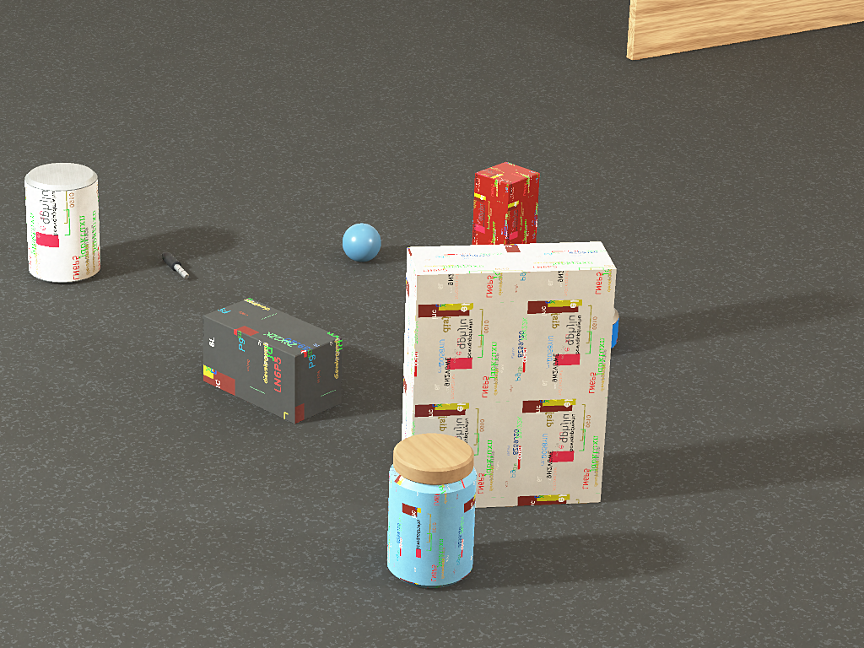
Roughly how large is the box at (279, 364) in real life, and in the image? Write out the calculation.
Real span ≈ 14.4 cm
Opposite edges: (202, 331), (341, 390)
Span in pixels = √((341 - 202)² + (390 - 331)²) = 151 px
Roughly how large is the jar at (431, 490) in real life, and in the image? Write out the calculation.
Real span ≈ 12.3 cm
Opposite edges: (430, 587), (433, 434)
Span in pixels = √((433 - 430)² + (587 - 434)²) = 153 px
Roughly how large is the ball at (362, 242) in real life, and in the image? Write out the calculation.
Real span ≈ 3.9 cm
Opposite edges: (342, 242), (380, 242)
Span in pixels = 380 - 342 = 38 px
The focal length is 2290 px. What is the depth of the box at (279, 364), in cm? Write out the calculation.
Distance = focal length · real span / span in pixels = 2290 · 14.4 / 151 = 218.4 cm
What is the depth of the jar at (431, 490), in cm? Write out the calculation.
Distance = focal length · real span / span in pixels = 2290 · 12.3 / 153 = 184.1 cm
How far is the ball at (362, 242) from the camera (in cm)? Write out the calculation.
Distance = focal length · real span / span in pixels = 2290 · 3.9 / 38 = 235.0 cm
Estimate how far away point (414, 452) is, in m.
1.82
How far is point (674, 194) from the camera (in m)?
2.66
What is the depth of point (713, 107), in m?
2.95
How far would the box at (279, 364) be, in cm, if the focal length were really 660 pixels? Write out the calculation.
Distance = focal length · real span / span in pixels = 660 · 14.4 / 151 = 62.9 cm
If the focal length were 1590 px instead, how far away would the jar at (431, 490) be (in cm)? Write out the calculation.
Distance = focal length · real span / span in pixels = 1590 · 12.3 / 153 = 127.8 cm
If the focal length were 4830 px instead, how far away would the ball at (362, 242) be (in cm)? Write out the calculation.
Distance = focal length · real span / span in pixels = 4830 · 3.9 / 38 = 495.7 cm
